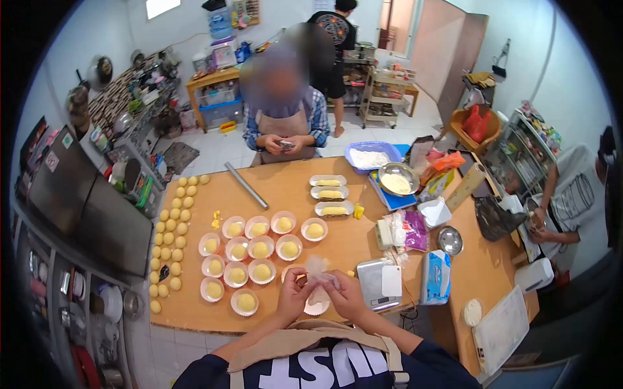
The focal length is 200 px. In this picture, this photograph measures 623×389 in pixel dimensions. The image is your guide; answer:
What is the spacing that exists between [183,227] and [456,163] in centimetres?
117.2

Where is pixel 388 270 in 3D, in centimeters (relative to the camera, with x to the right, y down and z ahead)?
(25.1, 23.9, 63.4)

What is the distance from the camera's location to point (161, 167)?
1.682 m

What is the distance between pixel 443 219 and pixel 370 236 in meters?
0.318

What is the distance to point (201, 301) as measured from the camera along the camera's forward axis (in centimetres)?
55.7

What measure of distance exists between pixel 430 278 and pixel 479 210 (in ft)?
1.709

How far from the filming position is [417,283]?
0.620 m

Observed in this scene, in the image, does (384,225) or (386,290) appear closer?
(386,290)

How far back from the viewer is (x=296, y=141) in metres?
0.846

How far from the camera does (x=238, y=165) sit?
203.1cm

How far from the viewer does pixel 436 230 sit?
2.348ft

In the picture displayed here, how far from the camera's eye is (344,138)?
2066mm

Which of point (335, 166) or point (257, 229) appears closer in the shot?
point (257, 229)

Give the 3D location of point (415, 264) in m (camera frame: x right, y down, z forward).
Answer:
(0.373, 0.235, 0.663)

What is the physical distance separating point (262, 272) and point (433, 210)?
695mm

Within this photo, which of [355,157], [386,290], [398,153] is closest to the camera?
[386,290]

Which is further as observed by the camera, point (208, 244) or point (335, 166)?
point (335, 166)

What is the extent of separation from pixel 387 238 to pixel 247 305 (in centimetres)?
52.5

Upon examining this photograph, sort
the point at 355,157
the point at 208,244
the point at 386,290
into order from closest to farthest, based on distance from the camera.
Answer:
the point at 386,290 → the point at 208,244 → the point at 355,157

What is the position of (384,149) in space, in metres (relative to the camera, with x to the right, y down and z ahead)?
(0.343, -0.267, 0.945)

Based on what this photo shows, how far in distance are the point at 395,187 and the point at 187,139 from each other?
8.271 ft

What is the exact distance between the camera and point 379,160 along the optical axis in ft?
2.899

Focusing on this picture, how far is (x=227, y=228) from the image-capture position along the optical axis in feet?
2.343
